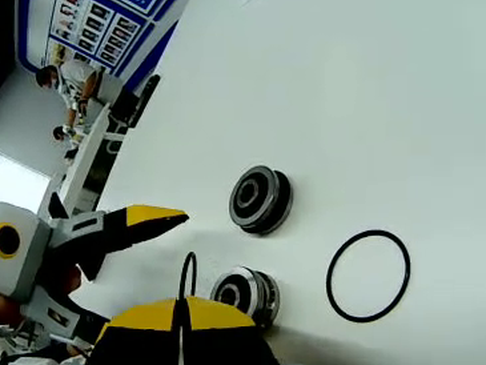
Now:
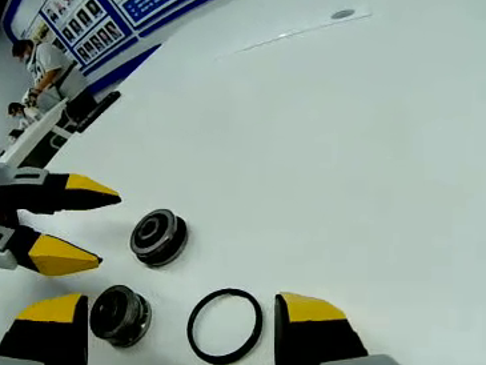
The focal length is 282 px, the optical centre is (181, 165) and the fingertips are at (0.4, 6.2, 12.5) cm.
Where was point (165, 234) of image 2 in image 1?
[269, 194]
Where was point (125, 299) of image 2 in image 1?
[245, 280]
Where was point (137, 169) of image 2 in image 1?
[209, 144]
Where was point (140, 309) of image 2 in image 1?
[265, 287]
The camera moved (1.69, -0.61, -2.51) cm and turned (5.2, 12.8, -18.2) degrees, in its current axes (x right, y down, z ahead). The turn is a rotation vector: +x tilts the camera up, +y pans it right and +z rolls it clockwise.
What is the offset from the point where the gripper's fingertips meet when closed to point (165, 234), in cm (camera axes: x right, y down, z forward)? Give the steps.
Match in image 1: (269, 194)
Lens distortion: too large to triangulate
Depth ≈ 19.0 cm
Right of the camera = (x − centre x) × depth / focal length = (165 − 181) × 19.0 / 282 = -1.1 cm
Down from the camera = (y − centre y) × depth / focal length = (234 − 165) × 19.0 / 282 = 4.6 cm
Offset = (right, down, depth) − fingertips = (-1.1, 4.6, 19.0) − (0.4, 6.2, 12.5) = (-1.5, -1.6, 6.5) cm
Between the fingers? no
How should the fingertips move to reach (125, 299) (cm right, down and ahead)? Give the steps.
Match in image 1: (245, 280)
Lens distortion: too large to triangulate
Depth ≈ 16.4 cm
Right of the camera ≈ -3.5 cm
Down from the camera ≈ 8.5 cm
Offset = (right, down, depth) − fingertips = (-3.5, 8.5, 16.4) − (0.4, 6.2, 12.5) = (-3.9, 2.3, 3.9) cm
Between the fingers? no
